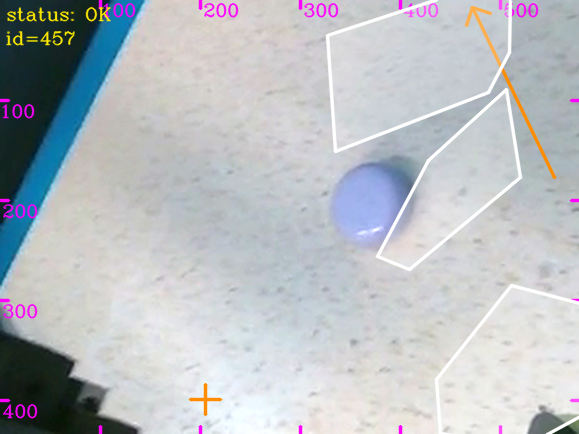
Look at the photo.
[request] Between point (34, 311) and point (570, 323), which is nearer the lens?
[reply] point (570, 323)
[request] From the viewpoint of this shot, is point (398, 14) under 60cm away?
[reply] yes
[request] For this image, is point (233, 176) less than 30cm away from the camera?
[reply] no
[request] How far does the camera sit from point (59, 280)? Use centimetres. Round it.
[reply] 66cm
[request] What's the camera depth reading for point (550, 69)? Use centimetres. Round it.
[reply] 41cm
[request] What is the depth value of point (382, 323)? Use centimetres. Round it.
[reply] 44cm
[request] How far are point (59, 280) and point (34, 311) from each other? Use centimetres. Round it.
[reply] 4cm
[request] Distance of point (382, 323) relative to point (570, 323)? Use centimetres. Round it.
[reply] 10cm
